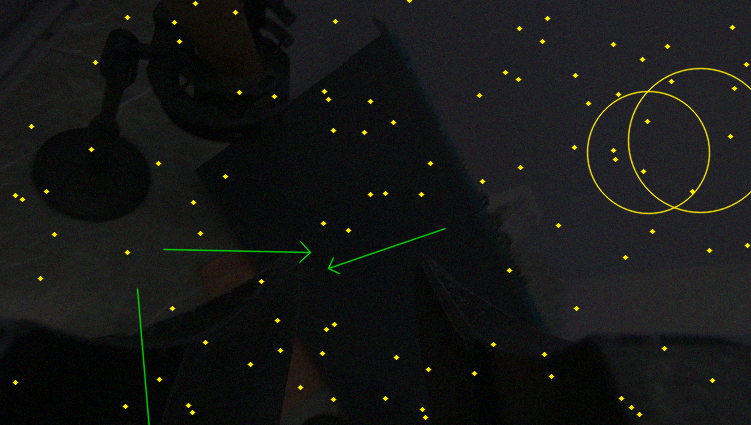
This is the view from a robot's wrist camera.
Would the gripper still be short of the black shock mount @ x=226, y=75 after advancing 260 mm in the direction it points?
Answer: No
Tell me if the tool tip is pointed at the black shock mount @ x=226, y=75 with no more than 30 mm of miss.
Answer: No
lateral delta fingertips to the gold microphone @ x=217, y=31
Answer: Looks like 75 mm left.
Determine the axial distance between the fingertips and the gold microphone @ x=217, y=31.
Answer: Around 112 mm to go.
